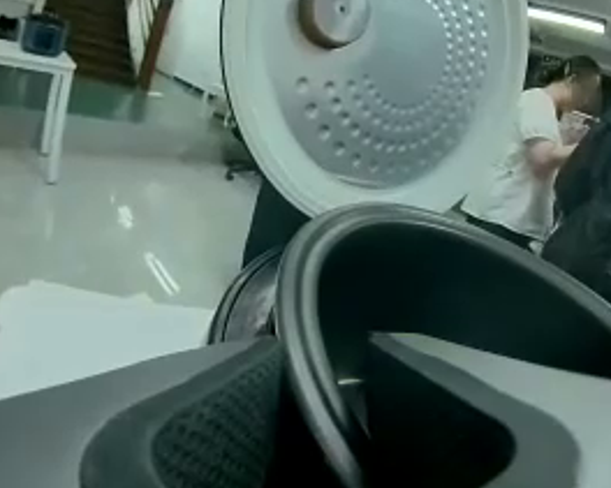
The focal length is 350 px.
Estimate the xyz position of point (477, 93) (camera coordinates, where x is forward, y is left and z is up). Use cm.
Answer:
(25.6, -14.7, 12.3)

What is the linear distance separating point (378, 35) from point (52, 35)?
2.223 metres

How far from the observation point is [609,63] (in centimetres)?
280.1

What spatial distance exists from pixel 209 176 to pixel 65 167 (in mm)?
1159

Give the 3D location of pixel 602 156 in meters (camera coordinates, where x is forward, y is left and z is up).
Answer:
(0.802, -0.868, 0.216)

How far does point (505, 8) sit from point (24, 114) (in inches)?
118.61

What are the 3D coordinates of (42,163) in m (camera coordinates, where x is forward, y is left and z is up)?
(2.128, 1.868, 0.488)

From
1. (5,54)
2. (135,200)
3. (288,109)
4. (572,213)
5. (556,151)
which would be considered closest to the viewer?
(288,109)

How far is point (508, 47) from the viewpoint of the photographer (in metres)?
0.239

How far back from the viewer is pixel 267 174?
0.190 meters

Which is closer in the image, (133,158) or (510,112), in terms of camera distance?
(510,112)

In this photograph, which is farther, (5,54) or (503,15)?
(5,54)

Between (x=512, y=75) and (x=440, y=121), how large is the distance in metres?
0.090

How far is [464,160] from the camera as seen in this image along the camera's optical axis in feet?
0.908

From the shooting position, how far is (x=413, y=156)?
254mm

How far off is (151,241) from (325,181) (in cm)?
192.0

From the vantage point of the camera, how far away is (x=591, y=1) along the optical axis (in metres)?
2.115

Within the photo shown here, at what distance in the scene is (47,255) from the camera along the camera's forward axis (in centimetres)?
151.3

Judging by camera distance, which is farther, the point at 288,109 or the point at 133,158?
the point at 133,158

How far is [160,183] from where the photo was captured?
253.6cm

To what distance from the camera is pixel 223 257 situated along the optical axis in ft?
6.685

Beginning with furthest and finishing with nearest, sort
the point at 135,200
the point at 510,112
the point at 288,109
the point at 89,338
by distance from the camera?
the point at 135,200 → the point at 89,338 → the point at 510,112 → the point at 288,109

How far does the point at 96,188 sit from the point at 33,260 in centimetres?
84.4
